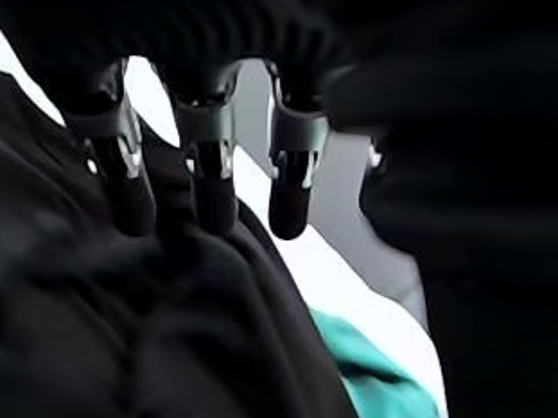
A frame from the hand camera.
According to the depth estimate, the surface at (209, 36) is 7.9cm from the camera.
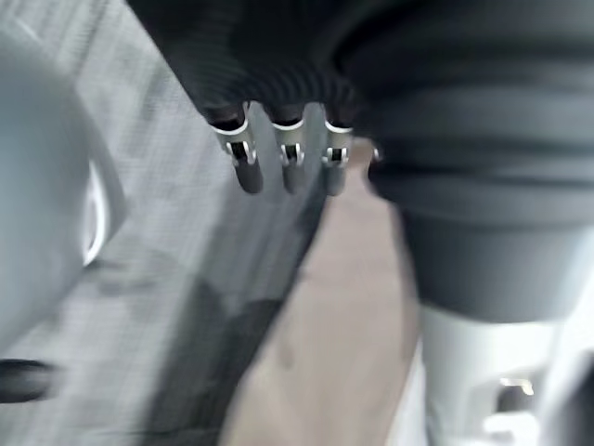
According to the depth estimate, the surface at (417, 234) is 6.5cm from the camera.
